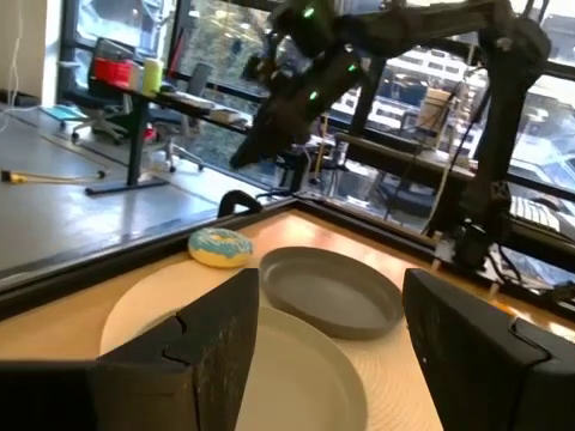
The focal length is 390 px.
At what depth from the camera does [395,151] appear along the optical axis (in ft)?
3.432

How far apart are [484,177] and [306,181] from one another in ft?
5.642

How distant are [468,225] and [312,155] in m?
1.662

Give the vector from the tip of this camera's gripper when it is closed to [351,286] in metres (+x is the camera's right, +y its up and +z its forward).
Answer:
(0.078, -0.081, 0.437)

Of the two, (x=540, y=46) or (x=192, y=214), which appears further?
(x=192, y=214)

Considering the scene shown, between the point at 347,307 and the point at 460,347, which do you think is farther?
the point at 347,307

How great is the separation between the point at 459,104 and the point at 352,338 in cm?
111.4

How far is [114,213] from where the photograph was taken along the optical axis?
2702 millimetres

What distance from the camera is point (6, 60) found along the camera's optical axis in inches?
168.50

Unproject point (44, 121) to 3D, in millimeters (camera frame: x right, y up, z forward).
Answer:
(-2693, 1045, 4365)

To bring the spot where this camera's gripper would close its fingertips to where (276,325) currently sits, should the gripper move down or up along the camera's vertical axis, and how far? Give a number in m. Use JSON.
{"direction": "down", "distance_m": 0.093}

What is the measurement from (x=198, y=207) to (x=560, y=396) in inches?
127.55

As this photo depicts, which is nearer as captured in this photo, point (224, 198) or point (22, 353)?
point (22, 353)

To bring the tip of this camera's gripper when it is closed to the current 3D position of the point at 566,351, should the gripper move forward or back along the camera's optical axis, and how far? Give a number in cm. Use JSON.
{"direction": "back", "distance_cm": 4.8}

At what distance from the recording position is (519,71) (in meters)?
0.565

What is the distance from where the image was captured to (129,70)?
2.567 metres

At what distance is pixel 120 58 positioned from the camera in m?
2.708

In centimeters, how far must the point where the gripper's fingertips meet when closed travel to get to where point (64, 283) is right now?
35.0

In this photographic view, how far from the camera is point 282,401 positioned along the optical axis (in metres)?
0.324

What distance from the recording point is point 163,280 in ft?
1.462

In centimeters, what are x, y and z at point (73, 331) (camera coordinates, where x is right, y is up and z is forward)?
(-18.5, -10.0, 33.7)

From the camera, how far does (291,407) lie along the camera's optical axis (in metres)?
0.320

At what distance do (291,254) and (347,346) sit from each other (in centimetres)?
18.3

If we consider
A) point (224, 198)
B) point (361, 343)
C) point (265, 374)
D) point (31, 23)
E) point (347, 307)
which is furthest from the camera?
point (31, 23)

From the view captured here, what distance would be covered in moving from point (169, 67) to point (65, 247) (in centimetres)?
262.0

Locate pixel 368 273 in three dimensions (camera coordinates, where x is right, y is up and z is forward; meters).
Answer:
(0.116, -0.083, 0.553)

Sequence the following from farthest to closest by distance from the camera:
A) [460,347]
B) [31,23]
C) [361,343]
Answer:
[31,23] → [361,343] → [460,347]
